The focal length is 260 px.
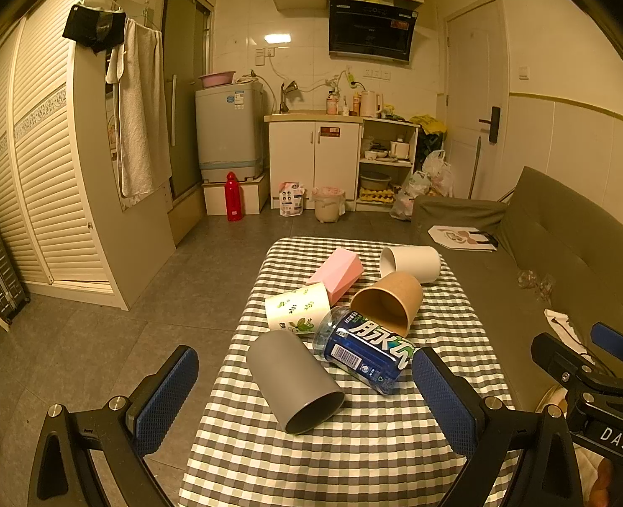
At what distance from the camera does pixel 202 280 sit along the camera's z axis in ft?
4.190

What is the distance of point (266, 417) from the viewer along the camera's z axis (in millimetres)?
237

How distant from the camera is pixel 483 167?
141.8cm

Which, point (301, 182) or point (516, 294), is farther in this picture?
point (301, 182)

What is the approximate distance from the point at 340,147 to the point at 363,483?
2.039 m

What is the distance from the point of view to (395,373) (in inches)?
9.19

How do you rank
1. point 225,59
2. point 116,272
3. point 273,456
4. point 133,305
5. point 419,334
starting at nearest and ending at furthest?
point 273,456 < point 419,334 < point 116,272 < point 133,305 < point 225,59

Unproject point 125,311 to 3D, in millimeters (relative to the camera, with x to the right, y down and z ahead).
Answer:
(-934, 274, 1024)

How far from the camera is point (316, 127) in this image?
1.829m

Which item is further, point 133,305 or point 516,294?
point 133,305

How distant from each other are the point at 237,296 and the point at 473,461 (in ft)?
4.031

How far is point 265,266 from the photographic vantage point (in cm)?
49.8

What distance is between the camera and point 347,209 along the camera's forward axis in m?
2.163

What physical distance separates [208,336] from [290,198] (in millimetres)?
1316

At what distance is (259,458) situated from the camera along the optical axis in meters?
0.193

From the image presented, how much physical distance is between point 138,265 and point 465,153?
232.1 centimetres

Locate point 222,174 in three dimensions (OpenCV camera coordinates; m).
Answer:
(-0.707, -0.642, 1.916)

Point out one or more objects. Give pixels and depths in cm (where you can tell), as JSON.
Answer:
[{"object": "pink cup", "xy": [336, 273], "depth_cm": 39.9}, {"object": "checked table", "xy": [357, 449], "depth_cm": 20.5}, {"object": "leaf-print cup", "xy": [297, 309], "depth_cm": 31.8}, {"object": "white cup", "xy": [411, 262], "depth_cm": 41.9}, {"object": "grey cup", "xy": [292, 384], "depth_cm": 21.3}, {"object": "brown cup", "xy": [388, 300]}]
